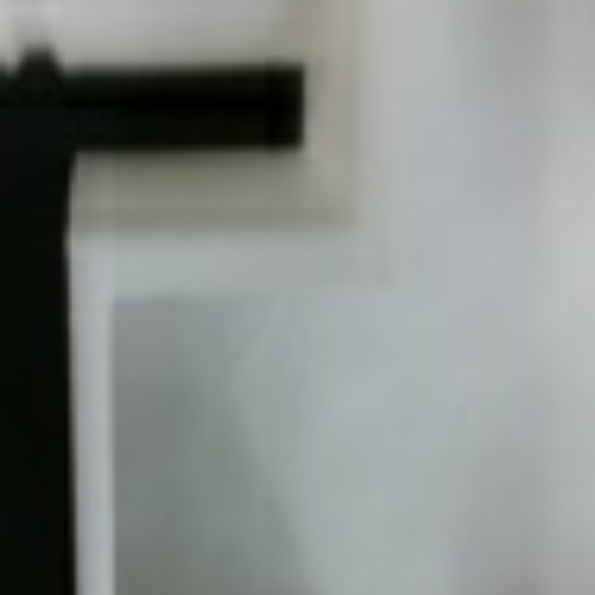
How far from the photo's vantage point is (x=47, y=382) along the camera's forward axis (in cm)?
13.3

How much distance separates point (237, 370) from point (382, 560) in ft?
0.088

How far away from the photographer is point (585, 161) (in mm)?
142

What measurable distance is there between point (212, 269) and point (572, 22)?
0.061m

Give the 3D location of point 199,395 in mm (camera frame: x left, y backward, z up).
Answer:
(13, -135, -8)

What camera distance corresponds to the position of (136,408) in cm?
13.4

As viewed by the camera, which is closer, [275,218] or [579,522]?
[275,218]

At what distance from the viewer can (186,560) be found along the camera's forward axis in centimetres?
13.7

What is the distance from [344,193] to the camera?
0.113 m

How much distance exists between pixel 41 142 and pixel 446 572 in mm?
67

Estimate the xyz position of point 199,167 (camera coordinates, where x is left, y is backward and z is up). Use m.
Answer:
(0.013, -0.127, 0.009)

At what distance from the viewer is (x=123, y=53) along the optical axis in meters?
0.112

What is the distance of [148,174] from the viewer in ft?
0.405

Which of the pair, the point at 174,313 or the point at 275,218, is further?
the point at 174,313

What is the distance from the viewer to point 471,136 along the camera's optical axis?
0.138m

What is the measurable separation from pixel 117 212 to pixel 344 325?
0.128ft

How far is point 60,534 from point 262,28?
51mm

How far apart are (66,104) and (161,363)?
2.3 cm

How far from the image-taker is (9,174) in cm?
12.9

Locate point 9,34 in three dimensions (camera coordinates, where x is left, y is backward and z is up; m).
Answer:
(0.032, -0.109, 0.016)
